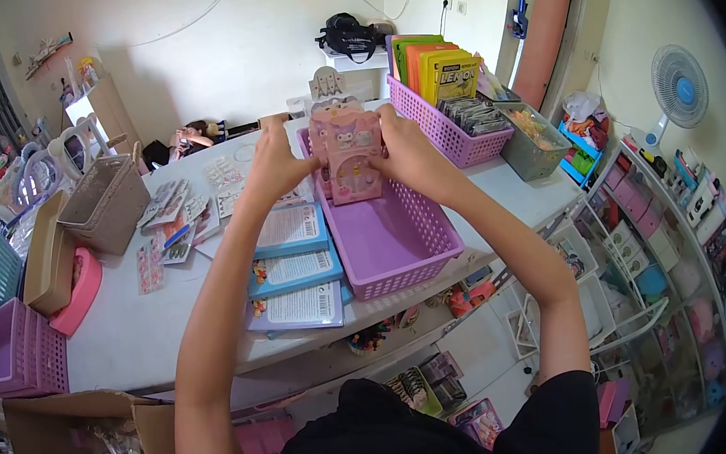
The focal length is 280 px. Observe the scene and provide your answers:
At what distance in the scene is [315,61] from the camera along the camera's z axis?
198.5 centimetres

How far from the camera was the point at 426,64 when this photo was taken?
0.380 m

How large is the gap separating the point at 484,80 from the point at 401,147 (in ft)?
1.261

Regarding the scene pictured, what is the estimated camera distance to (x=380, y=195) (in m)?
0.378

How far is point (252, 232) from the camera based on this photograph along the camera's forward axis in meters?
0.231

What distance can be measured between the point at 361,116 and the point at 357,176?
0.259ft

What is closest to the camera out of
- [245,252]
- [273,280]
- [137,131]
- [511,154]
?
[245,252]

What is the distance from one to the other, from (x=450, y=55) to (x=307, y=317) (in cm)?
43.1

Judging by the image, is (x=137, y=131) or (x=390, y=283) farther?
(x=137, y=131)

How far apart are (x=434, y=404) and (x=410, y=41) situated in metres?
1.343

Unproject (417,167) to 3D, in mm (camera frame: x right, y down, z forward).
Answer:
(52, -56, 256)

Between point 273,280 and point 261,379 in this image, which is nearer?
point 273,280

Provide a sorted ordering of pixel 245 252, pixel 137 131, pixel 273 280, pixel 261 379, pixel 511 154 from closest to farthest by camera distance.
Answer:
1. pixel 245 252
2. pixel 273 280
3. pixel 511 154
4. pixel 261 379
5. pixel 137 131

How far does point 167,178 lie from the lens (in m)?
0.395

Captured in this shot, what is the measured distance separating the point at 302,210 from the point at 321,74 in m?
0.177

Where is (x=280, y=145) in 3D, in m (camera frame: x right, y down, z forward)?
(-0.081, -0.082, 0.263)

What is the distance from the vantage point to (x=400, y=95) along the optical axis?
48.9cm

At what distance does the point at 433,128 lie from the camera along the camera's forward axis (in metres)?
0.447

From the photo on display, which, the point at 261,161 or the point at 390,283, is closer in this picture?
the point at 261,161

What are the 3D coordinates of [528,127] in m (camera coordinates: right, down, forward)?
(0.303, -0.174, 0.417)

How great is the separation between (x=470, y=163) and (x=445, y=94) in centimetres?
12.0

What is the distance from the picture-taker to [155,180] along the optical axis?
39.4cm

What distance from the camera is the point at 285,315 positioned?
25.9 centimetres
